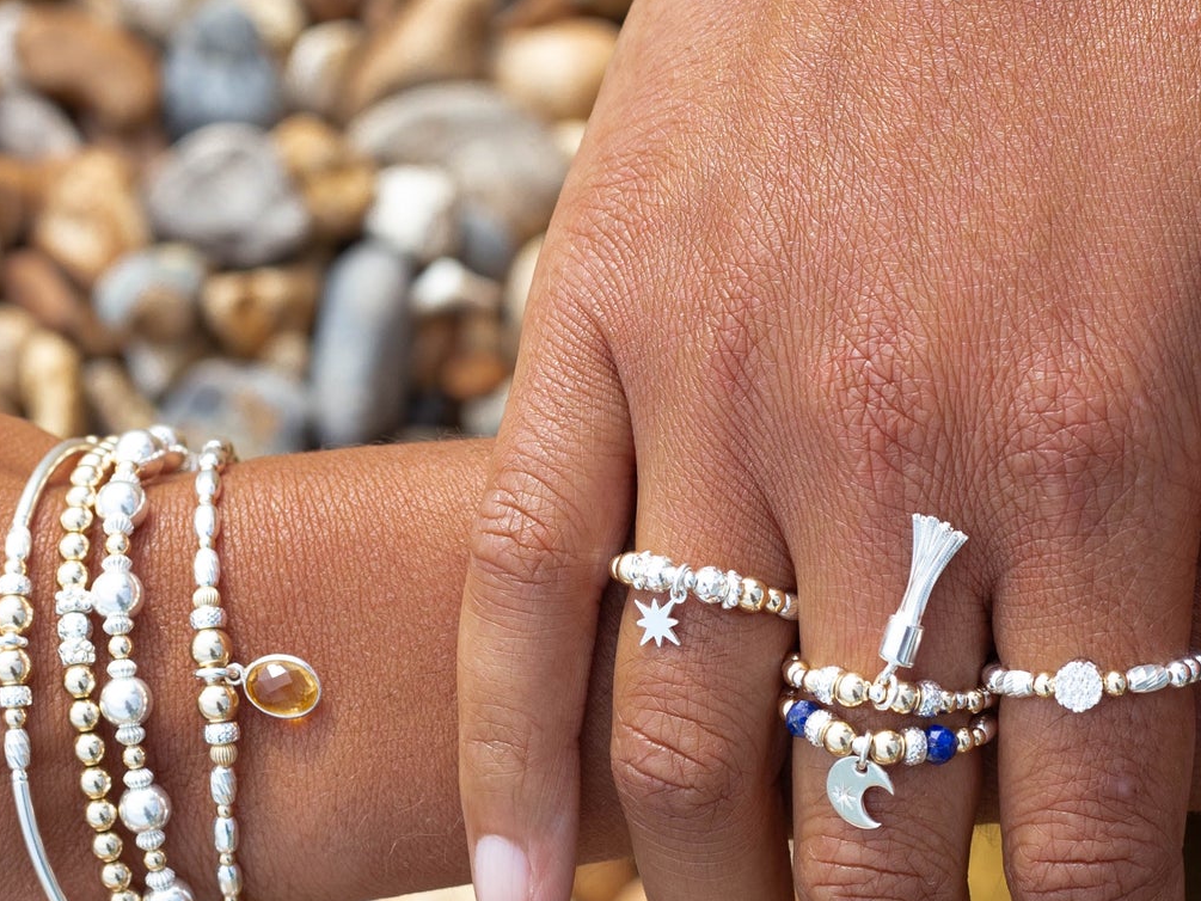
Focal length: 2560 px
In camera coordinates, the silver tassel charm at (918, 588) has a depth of 0.239 m.
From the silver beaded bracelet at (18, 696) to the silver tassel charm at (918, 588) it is 0.095 m.
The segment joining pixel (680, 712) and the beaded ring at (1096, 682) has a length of 0.040 m.
